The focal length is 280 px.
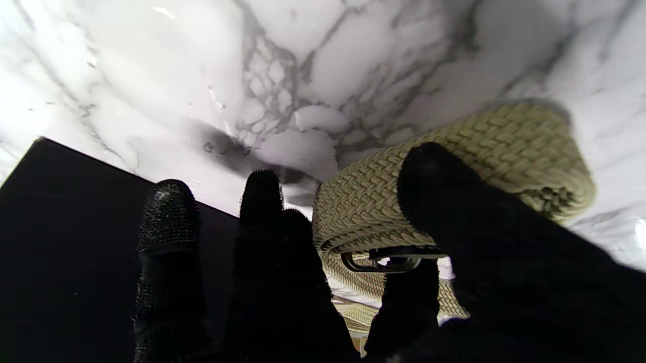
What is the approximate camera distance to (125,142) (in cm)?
13.6

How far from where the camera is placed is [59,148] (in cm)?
14.1

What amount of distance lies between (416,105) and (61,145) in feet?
0.572

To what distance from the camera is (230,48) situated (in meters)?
0.086

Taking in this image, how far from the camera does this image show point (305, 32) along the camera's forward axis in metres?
0.079

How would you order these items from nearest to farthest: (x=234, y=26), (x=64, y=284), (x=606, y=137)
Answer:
(x=234, y=26), (x=606, y=137), (x=64, y=284)

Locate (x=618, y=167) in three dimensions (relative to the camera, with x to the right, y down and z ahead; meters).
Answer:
(0.126, -0.007, 0.112)

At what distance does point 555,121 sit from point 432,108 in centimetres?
3.6

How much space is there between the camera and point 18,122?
0.131m

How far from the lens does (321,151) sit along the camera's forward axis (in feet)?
0.410

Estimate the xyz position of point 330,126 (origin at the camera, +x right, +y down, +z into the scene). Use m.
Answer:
(0.006, -0.023, 0.111)

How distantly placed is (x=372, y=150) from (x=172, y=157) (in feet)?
0.332

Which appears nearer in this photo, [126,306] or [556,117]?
[556,117]

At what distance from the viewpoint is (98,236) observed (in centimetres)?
14.1

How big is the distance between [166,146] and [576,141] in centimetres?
17.5

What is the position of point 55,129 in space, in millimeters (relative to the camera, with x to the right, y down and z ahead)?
(-127, -27, 132)

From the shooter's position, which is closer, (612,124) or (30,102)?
(612,124)

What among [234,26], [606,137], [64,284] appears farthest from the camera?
[64,284]

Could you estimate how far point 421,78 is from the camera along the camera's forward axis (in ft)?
0.289

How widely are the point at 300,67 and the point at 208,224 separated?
0.432 feet

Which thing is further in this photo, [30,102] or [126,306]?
[126,306]

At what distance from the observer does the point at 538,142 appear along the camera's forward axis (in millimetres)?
81

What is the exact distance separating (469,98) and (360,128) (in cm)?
3.9
